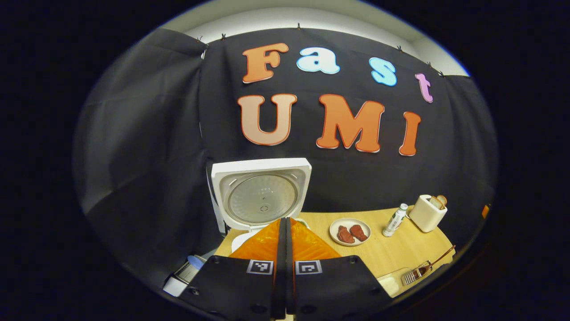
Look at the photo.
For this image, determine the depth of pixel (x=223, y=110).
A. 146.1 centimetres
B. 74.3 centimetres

B

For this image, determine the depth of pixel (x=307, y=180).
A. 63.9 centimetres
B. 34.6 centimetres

B

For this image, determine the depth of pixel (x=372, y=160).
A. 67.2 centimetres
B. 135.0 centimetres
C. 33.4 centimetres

A

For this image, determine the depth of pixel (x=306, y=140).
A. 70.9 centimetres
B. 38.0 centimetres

A

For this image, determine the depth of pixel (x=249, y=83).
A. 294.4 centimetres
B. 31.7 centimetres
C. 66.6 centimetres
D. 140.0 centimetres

C

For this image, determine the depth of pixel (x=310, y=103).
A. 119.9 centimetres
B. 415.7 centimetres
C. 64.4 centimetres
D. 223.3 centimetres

C

